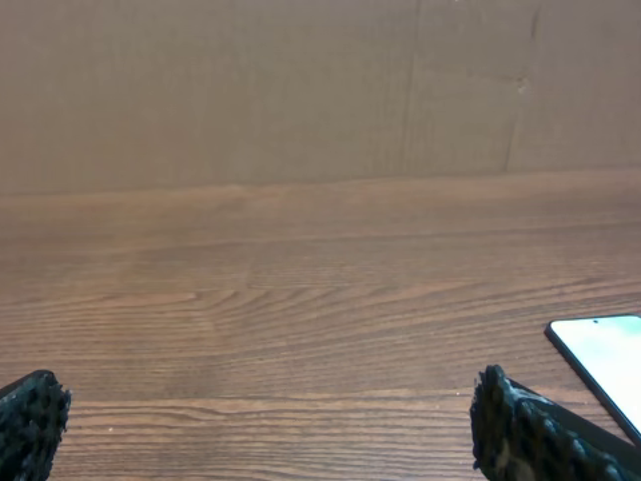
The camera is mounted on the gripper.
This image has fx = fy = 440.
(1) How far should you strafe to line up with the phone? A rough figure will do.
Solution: Best guess: 243 mm to the right.
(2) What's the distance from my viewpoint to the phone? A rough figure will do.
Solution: Around 285 mm.
